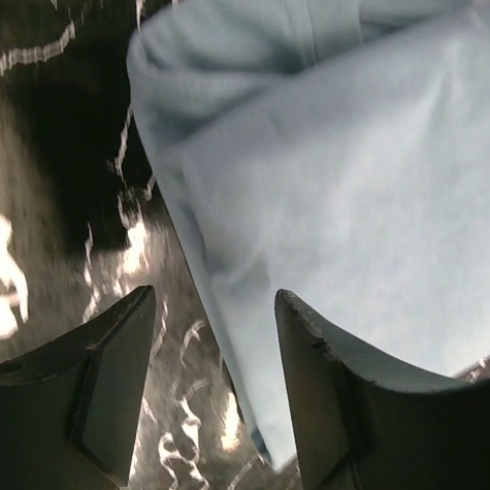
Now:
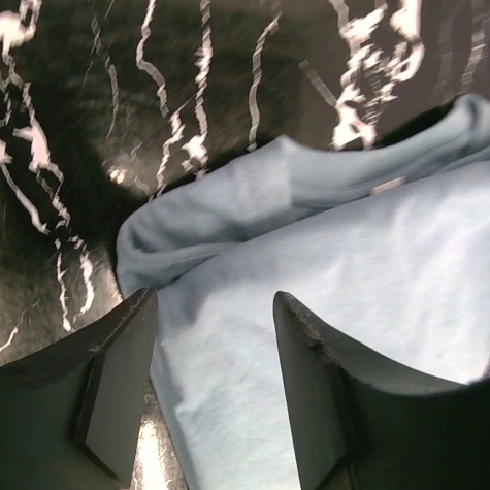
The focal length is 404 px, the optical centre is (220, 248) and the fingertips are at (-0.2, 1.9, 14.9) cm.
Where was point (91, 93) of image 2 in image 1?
out of view
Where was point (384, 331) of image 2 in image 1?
[488, 205]
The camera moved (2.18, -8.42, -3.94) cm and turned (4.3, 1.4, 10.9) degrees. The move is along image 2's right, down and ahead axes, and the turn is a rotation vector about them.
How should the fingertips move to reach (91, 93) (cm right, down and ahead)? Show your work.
In image 1: out of view, so can't triangulate
Depth by eye ≈ 15.4 cm
Right of the camera = (x - centre x) × depth / focal length = (91 - 220) × 15.4 / 404 = -4.9 cm
Down from the camera = (y - centre y) × depth / focal length = (93 - 248) × 15.4 / 404 = -5.9 cm
From the fingertips = (right, down, depth) - fingertips = (-4.9, -5.9, 15.4) - (-0.2, 1.9, 14.9) = (-4.7, -7.8, 0.5) cm
Would closing now pinch that exact spot? no
